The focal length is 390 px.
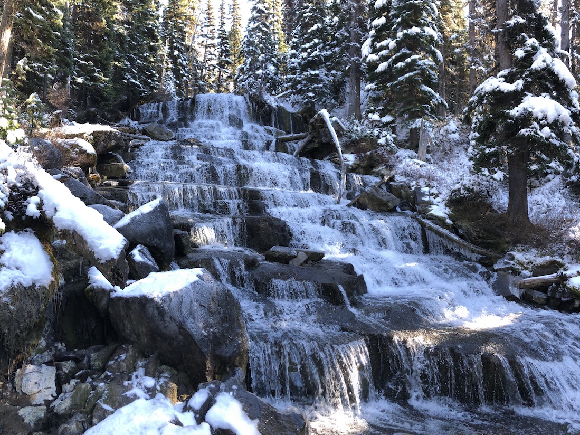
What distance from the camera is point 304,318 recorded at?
8074mm

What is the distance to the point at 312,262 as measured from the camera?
34.4ft

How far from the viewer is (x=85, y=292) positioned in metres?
5.92

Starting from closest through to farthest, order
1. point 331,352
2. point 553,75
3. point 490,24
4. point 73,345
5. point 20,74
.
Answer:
1. point 73,345
2. point 331,352
3. point 553,75
4. point 490,24
5. point 20,74

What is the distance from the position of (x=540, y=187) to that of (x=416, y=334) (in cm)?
1226

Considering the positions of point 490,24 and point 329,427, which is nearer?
point 329,427

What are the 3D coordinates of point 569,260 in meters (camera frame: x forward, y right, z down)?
(10.74, 7.75, 1.19)

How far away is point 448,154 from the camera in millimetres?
21710

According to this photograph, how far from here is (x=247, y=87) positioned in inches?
1414

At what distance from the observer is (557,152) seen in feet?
37.4

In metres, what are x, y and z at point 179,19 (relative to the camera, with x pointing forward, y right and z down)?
(39.01, -10.91, -19.59)

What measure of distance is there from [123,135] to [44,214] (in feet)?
38.9

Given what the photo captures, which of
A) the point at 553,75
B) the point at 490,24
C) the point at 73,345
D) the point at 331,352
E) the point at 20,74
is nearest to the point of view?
the point at 73,345

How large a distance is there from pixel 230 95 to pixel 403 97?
48.2 feet

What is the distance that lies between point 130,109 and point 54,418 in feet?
94.0

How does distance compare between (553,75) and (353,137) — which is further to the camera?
(353,137)

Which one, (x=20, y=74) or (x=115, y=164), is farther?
(x=20, y=74)

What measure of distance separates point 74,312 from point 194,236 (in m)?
4.84

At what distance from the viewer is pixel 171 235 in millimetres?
8271

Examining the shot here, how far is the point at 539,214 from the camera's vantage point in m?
13.5

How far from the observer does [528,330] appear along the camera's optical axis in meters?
8.01

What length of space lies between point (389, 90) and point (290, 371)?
17.5m

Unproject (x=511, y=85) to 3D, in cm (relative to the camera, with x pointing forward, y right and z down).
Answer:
(1151, 658, -391)
